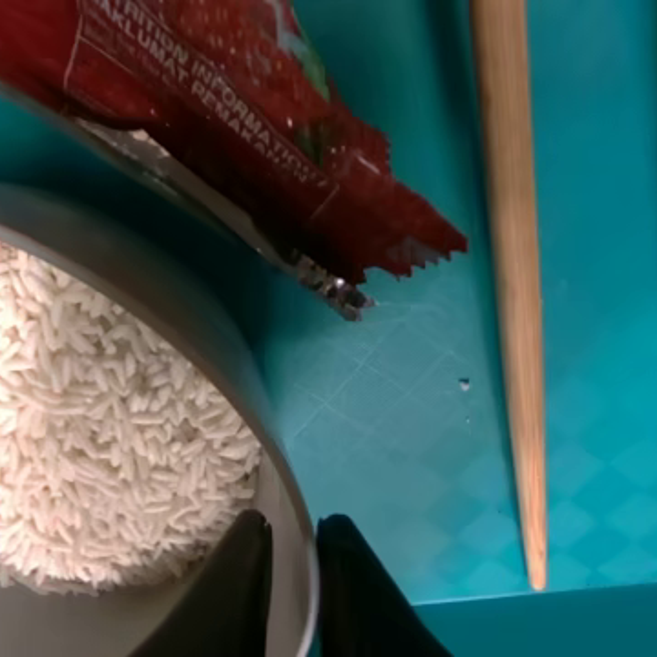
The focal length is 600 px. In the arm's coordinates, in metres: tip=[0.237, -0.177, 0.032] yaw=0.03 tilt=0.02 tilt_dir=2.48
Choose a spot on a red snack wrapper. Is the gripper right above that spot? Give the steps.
Red snack wrapper: at (198, 72)
Going straight down, the gripper lands at: (295, 409)
Offset right in the image ≈ -0.013 m
Offset up in the image ≈ 0.068 m
Image right, in the arm's axes = (cos(yaw), sin(yaw)) = (cos(0.03), sin(0.03)) = (1.000, 0.030)
Image up, in the arm's axes = (-sin(yaw), cos(yaw)) = (-0.030, 1.000)
Move = offset right * image right + offset up * image up = -0.013 * (1.000, 0.030) + 0.068 * (-0.030, 1.000) = (-0.015, 0.068) m
Goal = tip + move = (0.237, -0.177) + (-0.015, 0.068) = (0.222, -0.109) m
Distance to move = sqrt((-0.015)^2 + 0.068^2) = 0.070 m
Lined up (within 0.02 m)? 0.070 >= 0.02, so no
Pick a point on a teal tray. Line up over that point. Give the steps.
Teal tray: at (396, 438)
Going straight down, the gripper lands at: (295, 409)
Offset right in the image ≈ 0.023 m
Offset up in the image ≈ -0.008 m
Image right, in the arm's axes = (cos(yaw), sin(yaw)) = (cos(0.03), sin(0.03)) = (1.000, 0.030)
Image up, in the arm's axes = (-sin(yaw), cos(yaw)) = (-0.030, 1.000)
Move = offset right * image right + offset up * image up = 0.023 * (1.000, 0.030) + (-0.008) * (-0.030, 1.000) = (0.023, -0.007) m
Goal = tip + move = (0.237, -0.177) + (0.023, -0.007) = (0.260, -0.184) m
Distance to move = sqrt(0.023^2 + (-0.007)^2) = 0.024 m
Lined up to begin with (within 0.02 m)? 0.024 >= 0.02, so no
